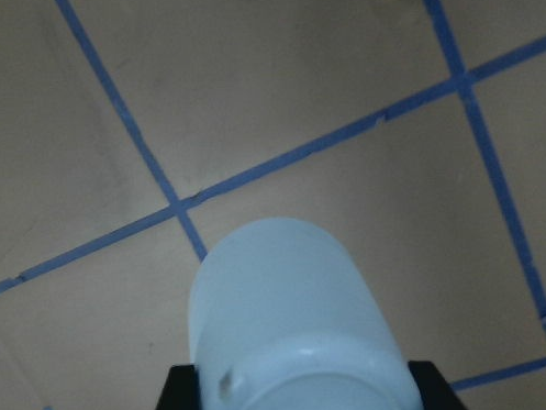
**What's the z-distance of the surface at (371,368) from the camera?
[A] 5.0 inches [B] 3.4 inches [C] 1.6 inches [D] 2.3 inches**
A

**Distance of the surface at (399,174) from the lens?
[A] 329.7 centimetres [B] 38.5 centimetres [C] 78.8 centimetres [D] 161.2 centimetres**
B

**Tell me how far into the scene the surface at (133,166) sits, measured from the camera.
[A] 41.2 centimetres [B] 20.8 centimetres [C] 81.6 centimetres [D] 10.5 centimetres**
A

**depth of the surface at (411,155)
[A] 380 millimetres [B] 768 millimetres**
A

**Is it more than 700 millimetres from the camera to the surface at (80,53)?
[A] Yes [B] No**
B

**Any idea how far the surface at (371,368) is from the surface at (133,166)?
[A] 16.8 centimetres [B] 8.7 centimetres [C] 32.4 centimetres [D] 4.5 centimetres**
C

